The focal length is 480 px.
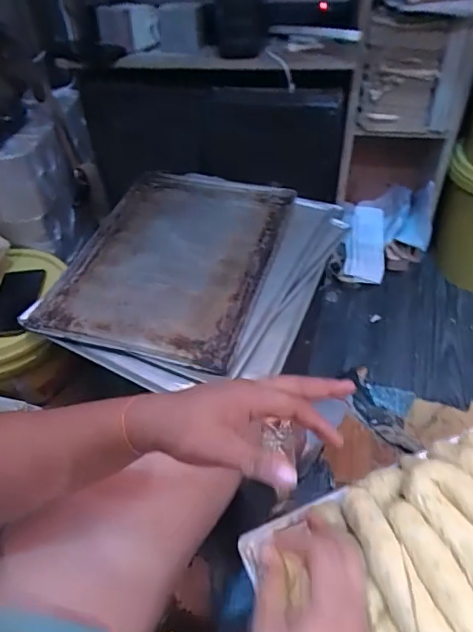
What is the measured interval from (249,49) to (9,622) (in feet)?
3.40

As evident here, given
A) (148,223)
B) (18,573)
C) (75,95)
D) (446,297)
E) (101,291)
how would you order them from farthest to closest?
(446,297) → (75,95) → (148,223) → (101,291) → (18,573)

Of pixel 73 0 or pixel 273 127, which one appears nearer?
pixel 273 127

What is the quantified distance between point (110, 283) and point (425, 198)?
775 mm

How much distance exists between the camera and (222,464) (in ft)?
1.10

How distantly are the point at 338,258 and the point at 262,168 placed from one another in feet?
1.05

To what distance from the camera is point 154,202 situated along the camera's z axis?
3.223ft

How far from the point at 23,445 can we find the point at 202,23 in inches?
39.24

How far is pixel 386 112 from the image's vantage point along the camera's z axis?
103.0 cm

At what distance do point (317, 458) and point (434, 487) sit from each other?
19.05 inches

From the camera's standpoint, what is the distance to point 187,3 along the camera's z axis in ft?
3.38

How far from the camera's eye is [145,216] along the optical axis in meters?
0.94

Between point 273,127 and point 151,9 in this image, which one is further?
point 151,9

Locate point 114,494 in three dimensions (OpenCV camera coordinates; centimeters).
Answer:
(-11.6, 17.0, 45.8)

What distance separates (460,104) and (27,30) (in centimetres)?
104.5

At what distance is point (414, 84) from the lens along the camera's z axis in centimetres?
96.6

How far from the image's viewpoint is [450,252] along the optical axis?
116.3 cm

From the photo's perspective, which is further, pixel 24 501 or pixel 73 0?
pixel 73 0

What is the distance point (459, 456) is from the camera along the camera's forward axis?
476 millimetres

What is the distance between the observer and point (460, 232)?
3.673 ft

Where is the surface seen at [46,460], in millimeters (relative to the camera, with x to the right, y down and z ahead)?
(-145, 110, 367)

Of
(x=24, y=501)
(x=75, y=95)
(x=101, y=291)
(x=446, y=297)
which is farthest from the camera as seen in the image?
(x=446, y=297)

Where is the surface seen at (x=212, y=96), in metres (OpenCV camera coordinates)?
(-0.053, -0.482, 1.058)
